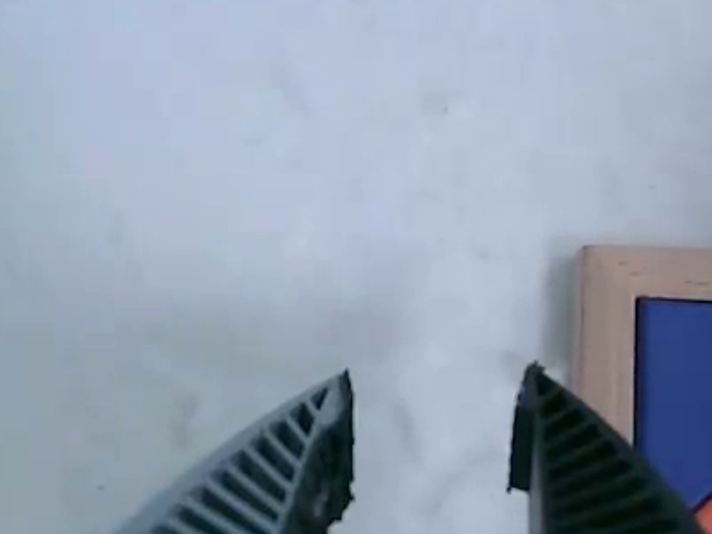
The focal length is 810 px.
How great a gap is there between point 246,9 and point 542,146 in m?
0.061

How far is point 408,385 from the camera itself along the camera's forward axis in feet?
0.476

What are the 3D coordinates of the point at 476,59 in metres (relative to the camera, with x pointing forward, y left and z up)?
(0.150, -0.022, 0.039)

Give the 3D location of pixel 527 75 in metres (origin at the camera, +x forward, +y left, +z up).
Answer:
(0.149, -0.032, 0.036)

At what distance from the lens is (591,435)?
4.49 inches

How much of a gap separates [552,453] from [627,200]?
2.25 inches

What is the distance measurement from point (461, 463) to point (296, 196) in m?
0.056

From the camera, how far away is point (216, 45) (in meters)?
0.151

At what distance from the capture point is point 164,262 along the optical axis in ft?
0.486

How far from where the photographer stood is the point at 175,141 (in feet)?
0.492

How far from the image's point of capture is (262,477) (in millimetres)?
107

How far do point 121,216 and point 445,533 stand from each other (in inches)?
3.20

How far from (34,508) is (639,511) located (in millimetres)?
103

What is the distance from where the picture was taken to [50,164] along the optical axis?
150 mm

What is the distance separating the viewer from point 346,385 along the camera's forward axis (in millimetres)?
126

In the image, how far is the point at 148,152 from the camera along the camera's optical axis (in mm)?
150

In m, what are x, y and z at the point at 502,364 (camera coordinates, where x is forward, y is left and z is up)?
(0.145, -0.026, -0.017)

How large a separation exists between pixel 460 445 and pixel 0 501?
0.082 metres
